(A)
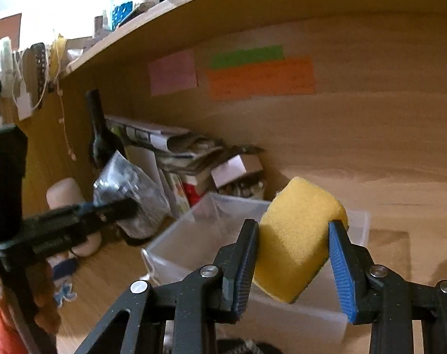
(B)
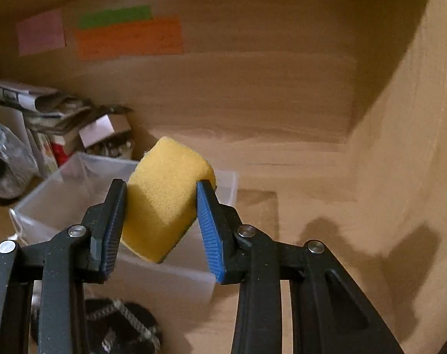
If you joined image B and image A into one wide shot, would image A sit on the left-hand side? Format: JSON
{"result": "yes"}

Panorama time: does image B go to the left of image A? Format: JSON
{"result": "no"}

